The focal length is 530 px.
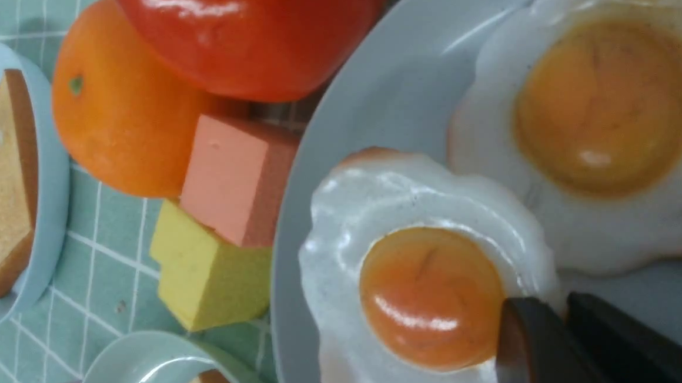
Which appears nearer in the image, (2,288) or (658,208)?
(658,208)

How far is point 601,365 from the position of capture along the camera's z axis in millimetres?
89

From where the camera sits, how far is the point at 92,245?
0.311m

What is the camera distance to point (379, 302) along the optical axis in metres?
0.110

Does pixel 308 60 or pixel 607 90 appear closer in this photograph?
pixel 607 90

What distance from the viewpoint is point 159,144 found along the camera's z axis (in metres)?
0.183

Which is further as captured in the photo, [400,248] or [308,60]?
[308,60]

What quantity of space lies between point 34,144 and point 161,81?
20.1 centimetres

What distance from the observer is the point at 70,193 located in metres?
0.328

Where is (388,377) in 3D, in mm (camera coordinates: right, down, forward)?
(11, 41, 118)

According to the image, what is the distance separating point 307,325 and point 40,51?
30.1cm

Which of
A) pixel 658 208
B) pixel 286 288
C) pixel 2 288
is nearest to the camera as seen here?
pixel 658 208

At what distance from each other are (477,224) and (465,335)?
22mm

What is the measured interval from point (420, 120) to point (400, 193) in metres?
0.045

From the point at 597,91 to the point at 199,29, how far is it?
0.318 feet

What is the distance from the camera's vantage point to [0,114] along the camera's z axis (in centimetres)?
34.9

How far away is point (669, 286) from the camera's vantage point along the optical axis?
12.0 centimetres

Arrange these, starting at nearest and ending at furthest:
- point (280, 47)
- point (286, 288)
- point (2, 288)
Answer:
point (280, 47), point (286, 288), point (2, 288)

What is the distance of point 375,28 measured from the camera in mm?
144

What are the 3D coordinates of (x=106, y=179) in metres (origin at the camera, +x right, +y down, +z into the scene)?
(-0.087, -0.004, 0.198)

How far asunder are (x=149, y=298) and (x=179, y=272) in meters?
0.096

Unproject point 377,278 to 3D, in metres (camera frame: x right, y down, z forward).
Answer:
(0.008, 0.018, 0.111)

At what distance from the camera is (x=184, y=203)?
7.37 inches
